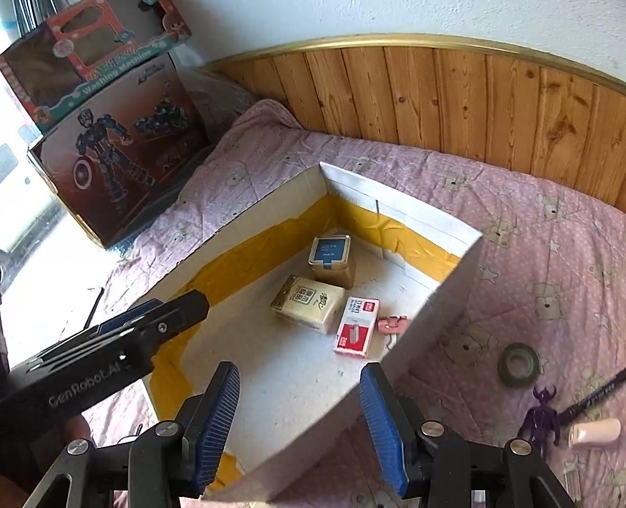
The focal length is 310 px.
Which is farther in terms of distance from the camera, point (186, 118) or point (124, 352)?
point (186, 118)

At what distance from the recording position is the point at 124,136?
2.040 ft

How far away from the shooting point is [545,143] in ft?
1.28

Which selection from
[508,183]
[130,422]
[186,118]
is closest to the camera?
[130,422]

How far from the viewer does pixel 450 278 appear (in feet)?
0.74

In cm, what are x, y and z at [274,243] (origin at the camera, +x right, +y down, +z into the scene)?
(-4.8, -1.3, 39.1)

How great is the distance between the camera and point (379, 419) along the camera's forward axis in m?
0.08

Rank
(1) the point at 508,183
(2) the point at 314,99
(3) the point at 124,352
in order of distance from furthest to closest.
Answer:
(2) the point at 314,99 > (1) the point at 508,183 > (3) the point at 124,352

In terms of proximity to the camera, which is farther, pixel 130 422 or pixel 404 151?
pixel 404 151

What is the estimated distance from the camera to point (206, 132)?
2.709ft

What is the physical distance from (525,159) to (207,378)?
1.995 feet

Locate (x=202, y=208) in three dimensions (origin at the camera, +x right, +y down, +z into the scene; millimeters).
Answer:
(-226, -98, 611)

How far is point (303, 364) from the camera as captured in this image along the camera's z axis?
1.082ft

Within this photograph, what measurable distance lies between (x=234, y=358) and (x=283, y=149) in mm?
491

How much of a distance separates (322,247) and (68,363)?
1.029 feet

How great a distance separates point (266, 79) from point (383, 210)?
20.98 inches

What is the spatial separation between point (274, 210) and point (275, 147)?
37.8 cm

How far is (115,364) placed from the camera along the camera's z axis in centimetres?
9.4

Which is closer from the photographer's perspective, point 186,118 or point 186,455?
point 186,455

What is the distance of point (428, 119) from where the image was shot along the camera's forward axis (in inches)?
20.35

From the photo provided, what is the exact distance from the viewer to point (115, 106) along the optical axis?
1.878ft

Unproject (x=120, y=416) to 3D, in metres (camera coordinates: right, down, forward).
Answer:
(-0.269, 0.219, 0.328)

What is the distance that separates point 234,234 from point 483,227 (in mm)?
338
